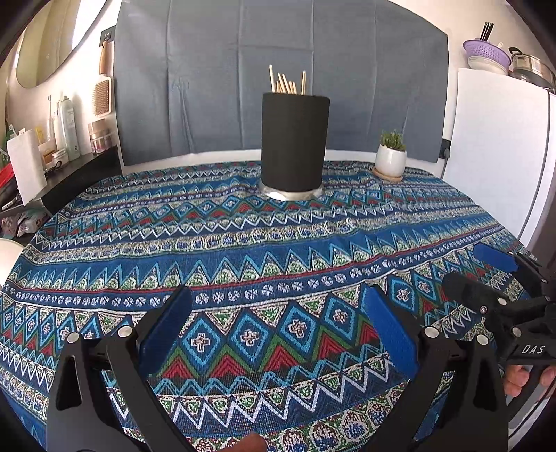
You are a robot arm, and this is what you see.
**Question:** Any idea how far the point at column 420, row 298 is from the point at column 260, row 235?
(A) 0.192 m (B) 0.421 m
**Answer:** A

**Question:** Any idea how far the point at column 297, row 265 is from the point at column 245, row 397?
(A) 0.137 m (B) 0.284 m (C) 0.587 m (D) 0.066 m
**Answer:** A

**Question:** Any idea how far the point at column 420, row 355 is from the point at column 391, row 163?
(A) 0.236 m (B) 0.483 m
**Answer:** B

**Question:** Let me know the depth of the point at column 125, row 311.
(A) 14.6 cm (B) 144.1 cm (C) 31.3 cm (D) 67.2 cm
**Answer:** A

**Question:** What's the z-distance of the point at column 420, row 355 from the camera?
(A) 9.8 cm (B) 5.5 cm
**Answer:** B

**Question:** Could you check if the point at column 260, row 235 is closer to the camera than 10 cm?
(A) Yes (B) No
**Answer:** B

